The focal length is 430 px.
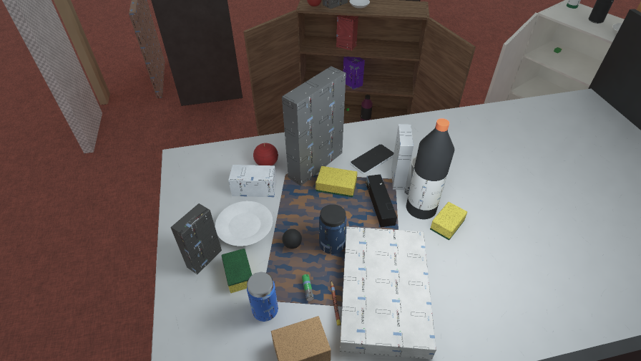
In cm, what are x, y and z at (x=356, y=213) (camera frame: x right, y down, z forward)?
(10.4, 9.4, 122.2)

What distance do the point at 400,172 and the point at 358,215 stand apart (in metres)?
0.18

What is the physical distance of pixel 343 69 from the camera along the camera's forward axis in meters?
2.50

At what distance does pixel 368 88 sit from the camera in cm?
240.1

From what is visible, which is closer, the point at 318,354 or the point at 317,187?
the point at 318,354

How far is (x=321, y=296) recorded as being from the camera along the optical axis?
40.84 inches

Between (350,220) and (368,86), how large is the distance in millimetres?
1389

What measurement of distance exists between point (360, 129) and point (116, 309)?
1.40 meters

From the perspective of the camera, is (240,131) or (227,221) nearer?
(227,221)

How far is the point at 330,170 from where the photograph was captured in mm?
1286

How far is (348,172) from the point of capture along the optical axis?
1.28 metres

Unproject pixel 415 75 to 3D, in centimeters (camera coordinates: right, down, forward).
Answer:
(52.1, -57.6, 233.9)

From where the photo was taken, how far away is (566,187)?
129.3 cm

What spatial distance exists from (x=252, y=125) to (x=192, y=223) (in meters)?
1.97

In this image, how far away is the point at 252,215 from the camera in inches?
47.70

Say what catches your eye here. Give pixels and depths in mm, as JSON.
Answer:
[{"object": "jar", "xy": [332, 228], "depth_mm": 1042}, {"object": "battery", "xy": [307, 287], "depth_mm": 1033}, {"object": "sponge", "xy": [448, 220], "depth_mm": 1152}]

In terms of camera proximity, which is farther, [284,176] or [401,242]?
[284,176]

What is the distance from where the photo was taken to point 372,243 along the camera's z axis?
108.7 cm
